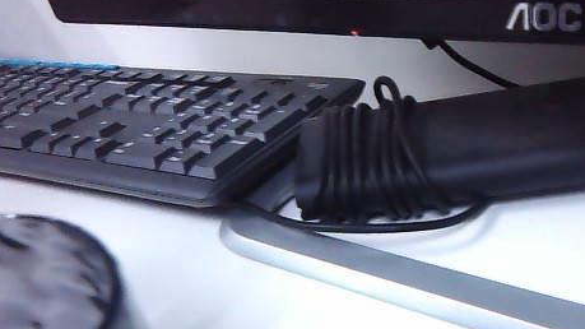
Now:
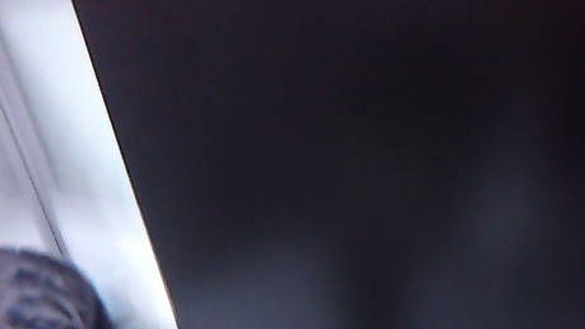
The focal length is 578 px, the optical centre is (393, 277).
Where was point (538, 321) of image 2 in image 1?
out of view
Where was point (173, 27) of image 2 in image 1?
out of view
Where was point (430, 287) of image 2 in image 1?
out of view
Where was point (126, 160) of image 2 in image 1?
out of view
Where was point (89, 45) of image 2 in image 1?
out of view
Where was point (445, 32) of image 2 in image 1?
out of view
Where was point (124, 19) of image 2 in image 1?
out of view
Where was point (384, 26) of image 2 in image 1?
out of view
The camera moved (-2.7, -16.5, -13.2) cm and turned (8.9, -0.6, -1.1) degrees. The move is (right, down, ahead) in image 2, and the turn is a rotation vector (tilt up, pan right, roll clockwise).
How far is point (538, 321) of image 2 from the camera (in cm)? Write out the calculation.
Match in image 1: out of view, so can't triangulate
Depth ≈ 26.6 cm
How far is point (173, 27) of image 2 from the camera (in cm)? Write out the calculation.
Match in image 1: out of view, so can't triangulate
Depth ≈ 29.9 cm
